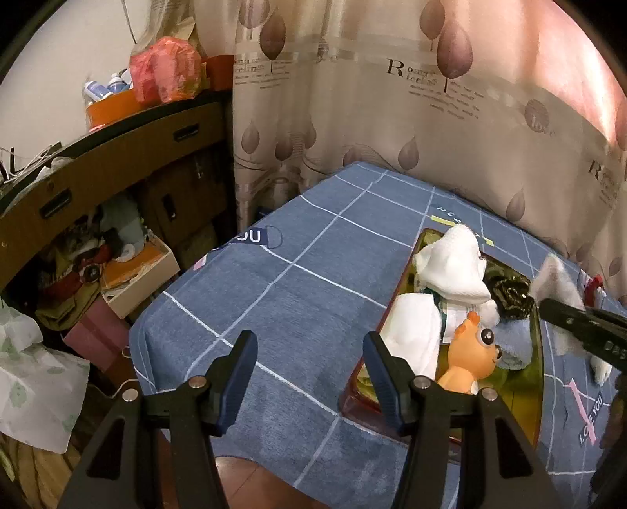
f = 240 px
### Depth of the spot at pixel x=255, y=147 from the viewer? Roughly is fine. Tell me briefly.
Looks like 22 in.

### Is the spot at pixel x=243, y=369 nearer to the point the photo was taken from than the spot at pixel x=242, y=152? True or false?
True

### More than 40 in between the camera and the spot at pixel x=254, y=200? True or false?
False

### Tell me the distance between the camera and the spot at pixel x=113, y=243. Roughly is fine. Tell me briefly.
25 in, roughly.

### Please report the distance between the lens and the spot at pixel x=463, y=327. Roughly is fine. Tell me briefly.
Looks like 6 in.

